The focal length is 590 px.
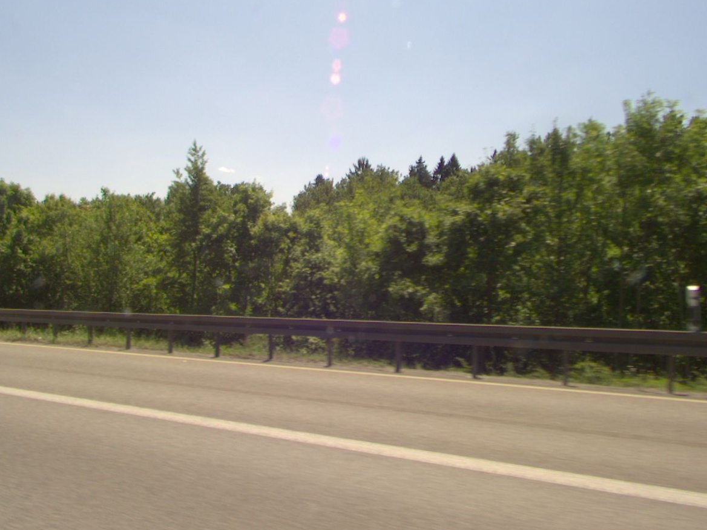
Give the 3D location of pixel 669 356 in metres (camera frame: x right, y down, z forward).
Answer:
(4.09, 1.14, 8.05)

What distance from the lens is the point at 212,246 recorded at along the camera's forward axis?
73.8 feet

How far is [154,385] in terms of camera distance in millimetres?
8151

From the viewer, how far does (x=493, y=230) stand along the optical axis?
13.5m

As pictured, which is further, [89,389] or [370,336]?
[370,336]

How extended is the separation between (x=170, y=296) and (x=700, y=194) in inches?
816

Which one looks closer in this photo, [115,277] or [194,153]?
[115,277]

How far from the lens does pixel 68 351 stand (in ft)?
39.6

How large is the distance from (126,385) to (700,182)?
14.5 metres

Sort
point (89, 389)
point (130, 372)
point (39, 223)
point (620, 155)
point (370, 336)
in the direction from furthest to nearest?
point (39, 223), point (620, 155), point (370, 336), point (130, 372), point (89, 389)

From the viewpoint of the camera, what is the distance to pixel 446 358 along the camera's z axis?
15.9 m

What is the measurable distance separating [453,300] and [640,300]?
4529mm

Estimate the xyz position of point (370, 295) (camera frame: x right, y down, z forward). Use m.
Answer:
(0.44, 0.80, 16.03)

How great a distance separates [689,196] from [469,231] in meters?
5.75

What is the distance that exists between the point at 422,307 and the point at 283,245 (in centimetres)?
777

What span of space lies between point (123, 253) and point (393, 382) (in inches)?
688

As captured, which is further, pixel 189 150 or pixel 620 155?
pixel 189 150

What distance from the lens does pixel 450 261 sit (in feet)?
45.0

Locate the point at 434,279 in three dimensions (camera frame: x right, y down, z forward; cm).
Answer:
(205, 38, 1544)

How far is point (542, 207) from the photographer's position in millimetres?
13179

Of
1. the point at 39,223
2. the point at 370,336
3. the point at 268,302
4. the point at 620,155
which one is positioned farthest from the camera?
the point at 39,223

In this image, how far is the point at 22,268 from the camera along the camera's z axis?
1059 inches

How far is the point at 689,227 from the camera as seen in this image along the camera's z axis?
49.9ft
